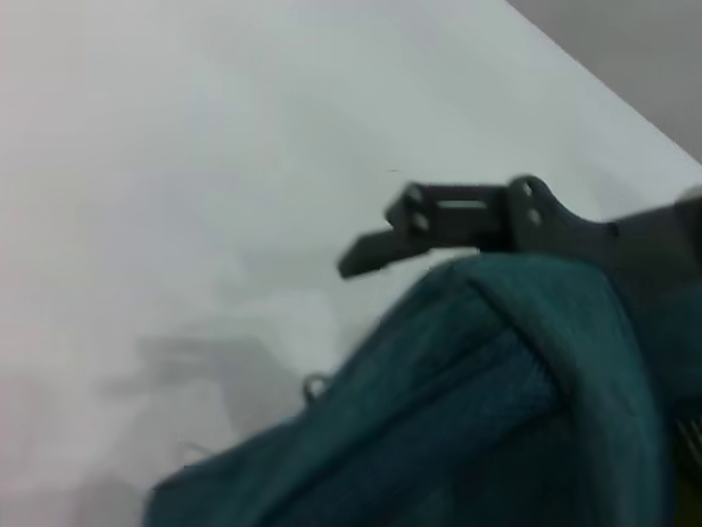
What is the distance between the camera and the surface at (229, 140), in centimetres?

It's about 47.1 centimetres away.

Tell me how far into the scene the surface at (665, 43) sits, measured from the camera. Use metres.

Somewhere near 1.567 metres.

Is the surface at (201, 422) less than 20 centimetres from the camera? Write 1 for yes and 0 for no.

0

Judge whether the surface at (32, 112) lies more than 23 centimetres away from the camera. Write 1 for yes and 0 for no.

1

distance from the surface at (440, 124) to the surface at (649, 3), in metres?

Roughly 1.094 metres.

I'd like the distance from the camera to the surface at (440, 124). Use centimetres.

Depth: 59.6 centimetres.

